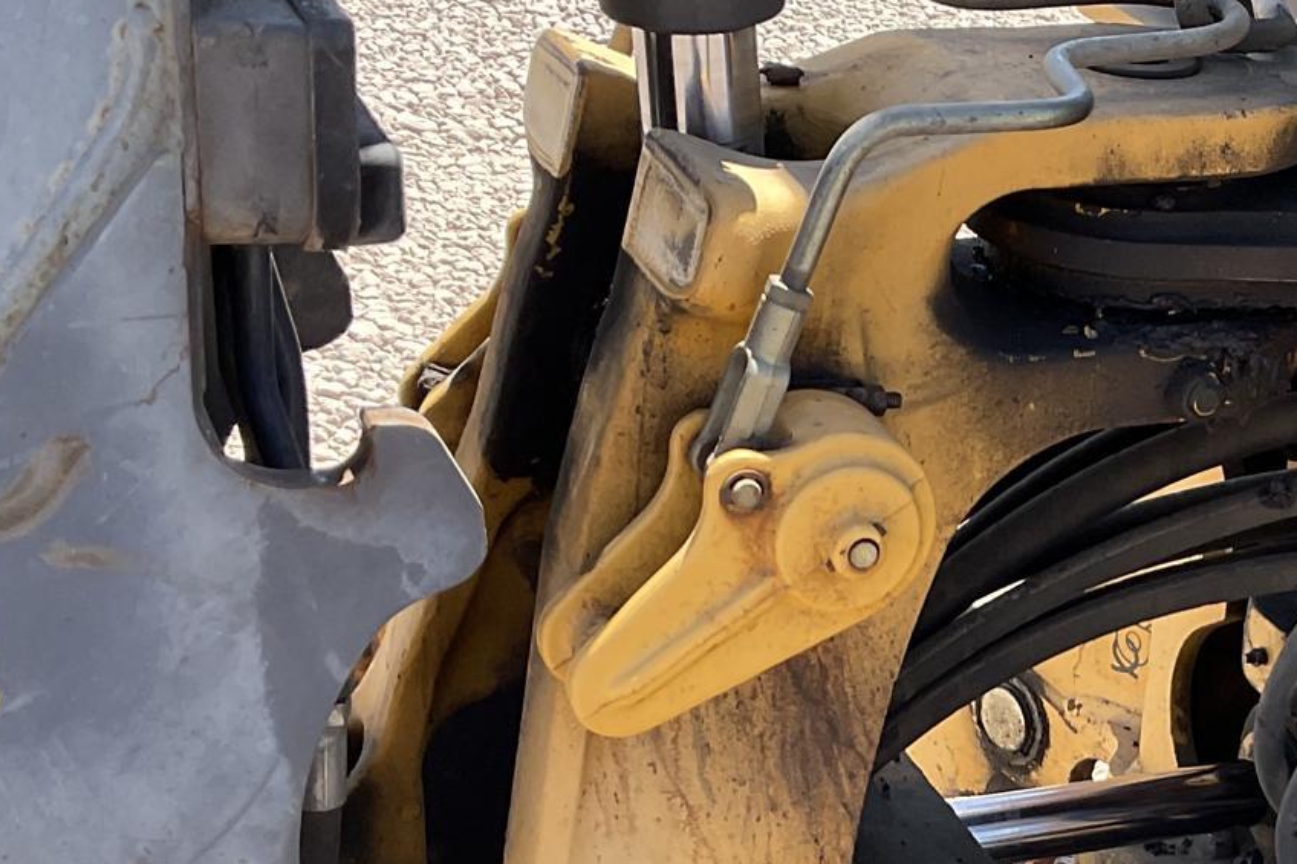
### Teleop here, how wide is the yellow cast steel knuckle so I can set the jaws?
That'd be about 0.10 m.

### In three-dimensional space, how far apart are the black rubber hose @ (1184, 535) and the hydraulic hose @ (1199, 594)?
Approximately 0.05 m.

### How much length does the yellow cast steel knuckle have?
0.17 m or so.

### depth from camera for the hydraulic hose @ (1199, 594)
About 1.86 m from the camera.

